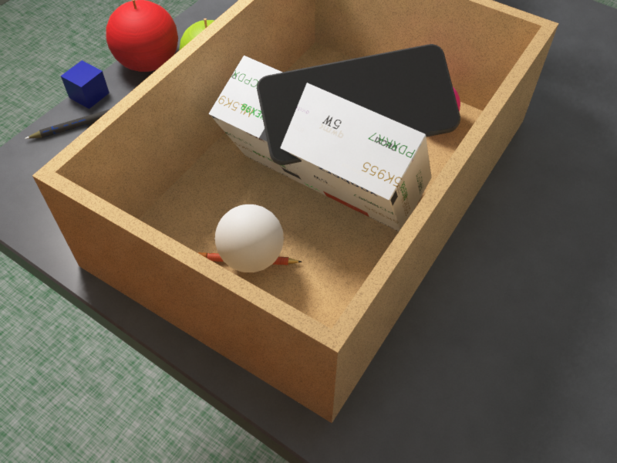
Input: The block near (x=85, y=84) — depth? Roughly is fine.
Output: The camera is separated from the block near (x=85, y=84) by 0.67 m.
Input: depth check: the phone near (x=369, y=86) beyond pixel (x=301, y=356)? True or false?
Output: True.
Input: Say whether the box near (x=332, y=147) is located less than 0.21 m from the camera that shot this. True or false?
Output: False.
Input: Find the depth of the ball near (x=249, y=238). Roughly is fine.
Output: The ball near (x=249, y=238) is at a depth of 0.52 m.
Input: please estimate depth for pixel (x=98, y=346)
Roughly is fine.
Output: The z-distance from the camera to pixel (x=98, y=346) is 1.26 m.
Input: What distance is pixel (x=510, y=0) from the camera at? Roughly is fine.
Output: The estimated depth of pixel (x=510, y=0) from the camera is 0.80 m.
